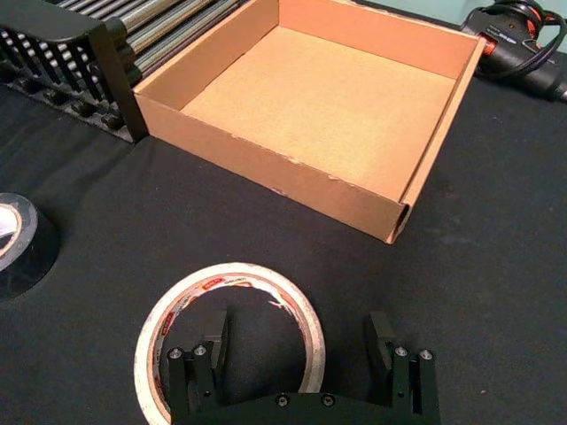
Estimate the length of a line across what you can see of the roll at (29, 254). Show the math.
Real size ≈ 5.1 cm
Edges: (29, 200), (29, 289)
Size in pixels = 289 - 200 = 89 px
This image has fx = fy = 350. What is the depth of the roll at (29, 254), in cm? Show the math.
Depth = focal length × real size / size in pixels = 350 × 5.1 / 89 = 20.1 cm
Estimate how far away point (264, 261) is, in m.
0.208
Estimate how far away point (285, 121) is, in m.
0.278
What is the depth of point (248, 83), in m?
0.306
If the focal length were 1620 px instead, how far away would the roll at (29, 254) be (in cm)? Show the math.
Depth = focal length × real size / size in pixels = 1620 × 5.1 / 89 = 92.8 cm
